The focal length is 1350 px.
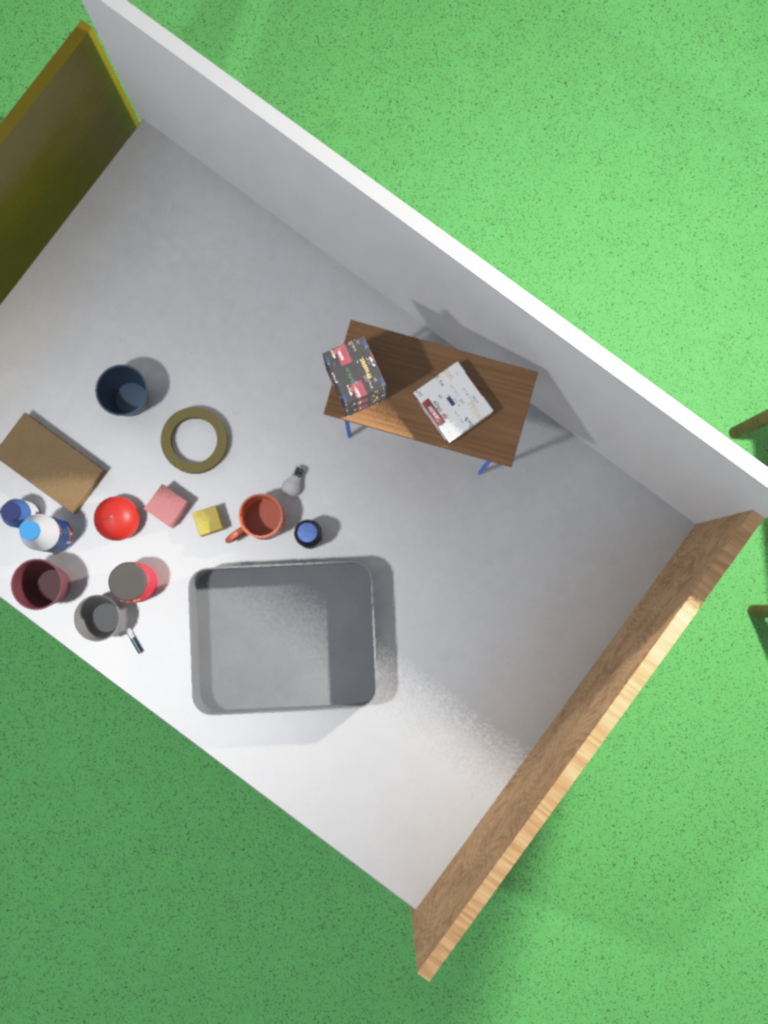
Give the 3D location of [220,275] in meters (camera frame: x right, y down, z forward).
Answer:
(-0.273, -0.394, 2.247)

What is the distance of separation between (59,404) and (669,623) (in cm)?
105.4

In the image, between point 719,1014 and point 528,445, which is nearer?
point 528,445

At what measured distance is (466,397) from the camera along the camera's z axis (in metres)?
1.897

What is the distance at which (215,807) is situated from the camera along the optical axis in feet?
9.223

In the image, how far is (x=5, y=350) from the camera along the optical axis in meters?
2.238

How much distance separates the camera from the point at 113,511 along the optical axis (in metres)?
2.153

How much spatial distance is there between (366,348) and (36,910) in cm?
160.1

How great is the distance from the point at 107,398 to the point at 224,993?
1.328 m

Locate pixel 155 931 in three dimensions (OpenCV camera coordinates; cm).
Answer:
(-47.4, 87.0, 279.4)

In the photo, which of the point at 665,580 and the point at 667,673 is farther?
the point at 667,673

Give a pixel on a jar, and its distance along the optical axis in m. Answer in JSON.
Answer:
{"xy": [133, 582], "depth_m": 2.111}

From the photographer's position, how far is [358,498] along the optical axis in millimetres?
2223

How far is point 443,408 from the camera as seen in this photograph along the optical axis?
1896mm

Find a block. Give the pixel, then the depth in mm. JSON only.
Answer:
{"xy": [208, 521], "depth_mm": 2179}

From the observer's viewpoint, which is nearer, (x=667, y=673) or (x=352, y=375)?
(x=352, y=375)

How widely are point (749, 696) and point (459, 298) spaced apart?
4.333ft

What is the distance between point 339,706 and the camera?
7.051 feet

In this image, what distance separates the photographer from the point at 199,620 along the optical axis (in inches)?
86.82
